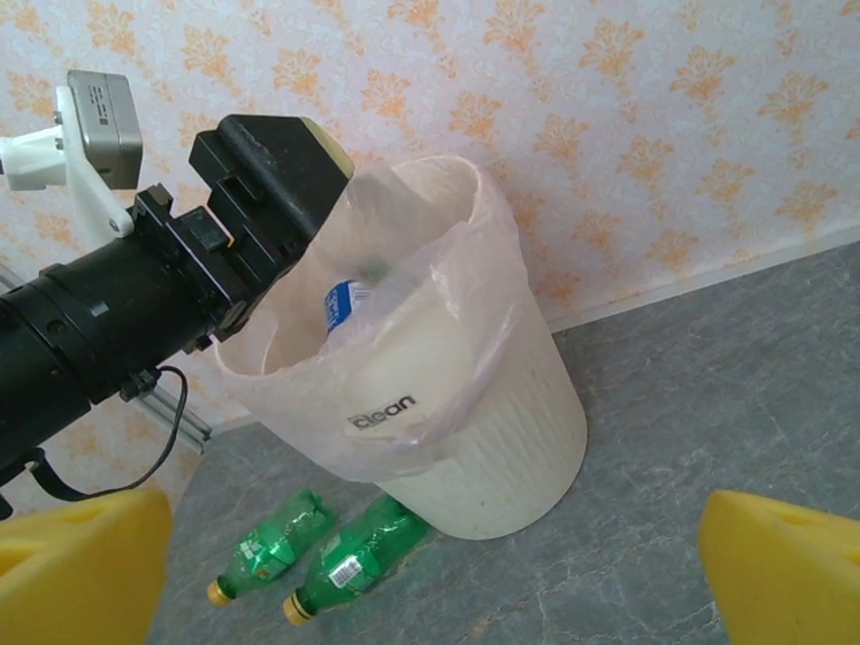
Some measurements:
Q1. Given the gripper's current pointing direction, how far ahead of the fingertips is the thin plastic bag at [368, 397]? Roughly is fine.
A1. Approx. 22 cm.

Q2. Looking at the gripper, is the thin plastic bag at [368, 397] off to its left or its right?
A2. Left.

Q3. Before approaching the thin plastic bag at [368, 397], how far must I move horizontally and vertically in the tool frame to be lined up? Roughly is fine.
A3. Left: 4 cm / down: 13 cm.

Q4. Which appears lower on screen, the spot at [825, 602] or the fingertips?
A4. The spot at [825, 602].

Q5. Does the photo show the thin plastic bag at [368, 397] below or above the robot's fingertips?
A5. Above.

